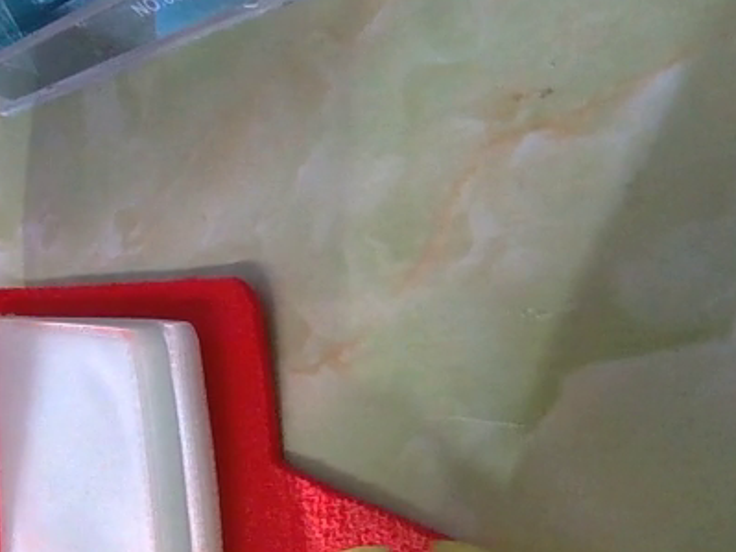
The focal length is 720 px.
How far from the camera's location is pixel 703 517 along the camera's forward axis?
0.245 feet

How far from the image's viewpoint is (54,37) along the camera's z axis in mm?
131

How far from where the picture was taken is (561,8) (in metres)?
0.083

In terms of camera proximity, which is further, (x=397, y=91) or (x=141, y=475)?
(x=141, y=475)

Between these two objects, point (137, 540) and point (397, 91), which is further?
point (137, 540)

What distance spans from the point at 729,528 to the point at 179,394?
0.268 ft

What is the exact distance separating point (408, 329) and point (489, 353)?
0.042 ft

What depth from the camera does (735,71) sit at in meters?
0.072

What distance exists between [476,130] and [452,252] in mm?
16

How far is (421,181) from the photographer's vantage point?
0.096 meters

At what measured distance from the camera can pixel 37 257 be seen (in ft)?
0.524

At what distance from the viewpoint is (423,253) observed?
9.7 centimetres

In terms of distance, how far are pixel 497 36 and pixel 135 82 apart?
0.075 metres

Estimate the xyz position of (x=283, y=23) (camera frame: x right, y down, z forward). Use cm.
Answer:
(-1.3, -3.9, 11.1)

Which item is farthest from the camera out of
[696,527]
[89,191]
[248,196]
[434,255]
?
[89,191]

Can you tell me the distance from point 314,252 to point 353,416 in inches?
0.99

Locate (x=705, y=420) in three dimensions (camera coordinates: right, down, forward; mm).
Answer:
(36, 15, 74)

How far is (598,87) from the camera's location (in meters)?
0.081

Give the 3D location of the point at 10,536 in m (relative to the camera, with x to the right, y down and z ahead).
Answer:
(-0.075, 0.055, 0.152)

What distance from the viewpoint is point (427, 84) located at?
3.75 inches

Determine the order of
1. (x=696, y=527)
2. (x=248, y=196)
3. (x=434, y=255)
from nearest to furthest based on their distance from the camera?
(x=696, y=527)
(x=434, y=255)
(x=248, y=196)

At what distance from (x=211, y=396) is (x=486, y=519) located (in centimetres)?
5.0

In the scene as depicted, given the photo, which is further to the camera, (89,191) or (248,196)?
(89,191)
